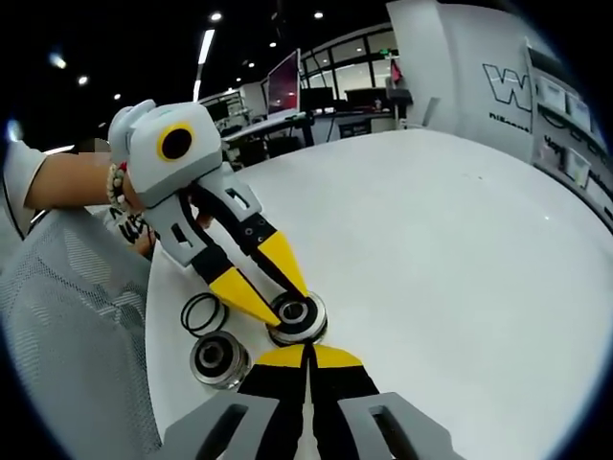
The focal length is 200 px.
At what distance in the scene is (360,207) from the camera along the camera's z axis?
243 mm

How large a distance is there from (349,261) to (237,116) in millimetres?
3349

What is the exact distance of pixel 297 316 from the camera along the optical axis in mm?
126

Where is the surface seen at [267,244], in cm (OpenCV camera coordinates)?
(-2.8, 0.1, 13.4)

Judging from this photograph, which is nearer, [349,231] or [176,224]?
[176,224]

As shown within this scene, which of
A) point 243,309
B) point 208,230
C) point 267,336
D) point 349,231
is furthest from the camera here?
point 208,230

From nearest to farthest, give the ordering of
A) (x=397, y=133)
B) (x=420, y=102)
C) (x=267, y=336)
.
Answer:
(x=267, y=336) < (x=397, y=133) < (x=420, y=102)

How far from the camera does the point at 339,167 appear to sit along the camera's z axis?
1.216 ft

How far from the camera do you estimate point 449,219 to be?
0.637 feet

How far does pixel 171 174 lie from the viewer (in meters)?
0.105

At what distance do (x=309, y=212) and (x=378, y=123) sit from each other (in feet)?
6.208

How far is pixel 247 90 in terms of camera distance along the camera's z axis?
3.172 m

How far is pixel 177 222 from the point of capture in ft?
0.393

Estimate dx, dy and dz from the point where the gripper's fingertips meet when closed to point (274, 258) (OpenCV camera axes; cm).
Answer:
(-2.7, -5.2, 0.6)

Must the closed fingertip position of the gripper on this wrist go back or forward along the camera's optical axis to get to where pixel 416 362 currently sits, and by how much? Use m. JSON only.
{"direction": "back", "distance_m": 0.026}

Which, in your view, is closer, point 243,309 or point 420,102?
point 243,309

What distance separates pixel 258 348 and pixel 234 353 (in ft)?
0.078

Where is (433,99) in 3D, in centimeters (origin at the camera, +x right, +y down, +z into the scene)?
(107.9, -125.0, 118.9)

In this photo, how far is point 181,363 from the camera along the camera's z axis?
121mm

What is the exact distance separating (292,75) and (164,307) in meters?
0.666

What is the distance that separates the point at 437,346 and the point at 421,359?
1.5 cm

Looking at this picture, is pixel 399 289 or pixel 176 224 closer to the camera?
pixel 176 224

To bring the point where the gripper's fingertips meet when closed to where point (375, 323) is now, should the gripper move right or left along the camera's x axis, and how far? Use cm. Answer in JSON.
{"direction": "right", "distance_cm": 4.2}

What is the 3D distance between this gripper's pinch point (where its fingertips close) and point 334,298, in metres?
0.036

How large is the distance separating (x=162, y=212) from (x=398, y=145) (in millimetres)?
535

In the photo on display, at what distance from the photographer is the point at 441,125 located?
1268 millimetres

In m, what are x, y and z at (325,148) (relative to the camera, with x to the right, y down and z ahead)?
(0.043, -0.260, 0.515)
